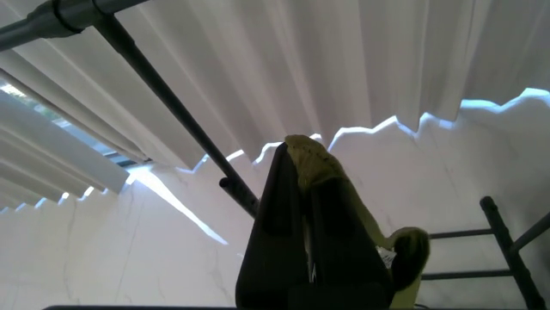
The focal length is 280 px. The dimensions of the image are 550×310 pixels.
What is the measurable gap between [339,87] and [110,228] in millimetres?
1476

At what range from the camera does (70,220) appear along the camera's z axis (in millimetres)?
1724

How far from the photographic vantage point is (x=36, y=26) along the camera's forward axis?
286 millimetres

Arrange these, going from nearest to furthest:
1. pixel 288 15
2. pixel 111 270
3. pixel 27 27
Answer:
pixel 27 27 → pixel 288 15 → pixel 111 270

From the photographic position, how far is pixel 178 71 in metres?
1.135

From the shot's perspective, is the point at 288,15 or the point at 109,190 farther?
the point at 109,190

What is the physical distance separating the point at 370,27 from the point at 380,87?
0.299 meters

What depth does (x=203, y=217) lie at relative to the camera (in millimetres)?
1441

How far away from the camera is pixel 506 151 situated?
1.156 meters

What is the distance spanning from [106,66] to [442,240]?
1.484 meters

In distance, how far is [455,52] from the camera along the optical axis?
1.030m

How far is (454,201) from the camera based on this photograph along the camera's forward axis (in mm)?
1118

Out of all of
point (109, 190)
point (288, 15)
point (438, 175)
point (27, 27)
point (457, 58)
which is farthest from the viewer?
point (109, 190)

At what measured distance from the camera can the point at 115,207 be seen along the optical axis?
5.458 feet

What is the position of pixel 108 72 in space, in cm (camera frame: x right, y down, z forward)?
(-67.8, -34.1, 112.6)

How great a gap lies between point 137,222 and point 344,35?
1.416 metres

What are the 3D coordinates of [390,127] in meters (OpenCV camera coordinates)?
(0.579, -0.141, 1.385)

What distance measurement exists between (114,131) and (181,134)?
0.362m

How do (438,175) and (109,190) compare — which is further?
(109,190)

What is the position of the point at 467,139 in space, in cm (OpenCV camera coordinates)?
(86.0, -7.3, 123.4)

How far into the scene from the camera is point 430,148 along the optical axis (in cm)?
126.7

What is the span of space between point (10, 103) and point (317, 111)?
55.47 inches

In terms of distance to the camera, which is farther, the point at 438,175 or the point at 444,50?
the point at 438,175
